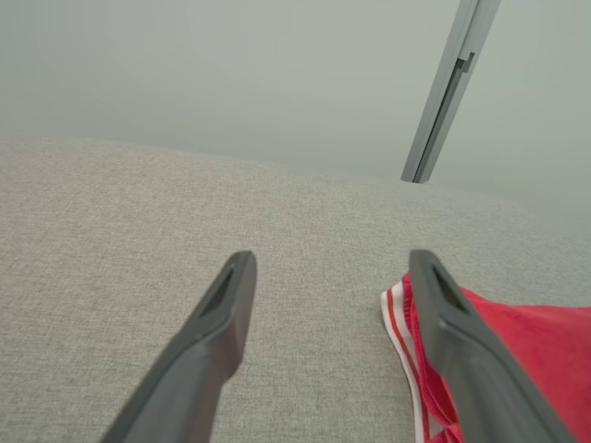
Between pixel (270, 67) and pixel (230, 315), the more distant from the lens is pixel (270, 67).
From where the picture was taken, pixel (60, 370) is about 20.4 cm away.
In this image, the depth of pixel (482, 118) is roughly 73.2 cm.
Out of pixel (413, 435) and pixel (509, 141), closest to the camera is pixel (413, 435).
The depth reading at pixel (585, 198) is 81.6 cm.
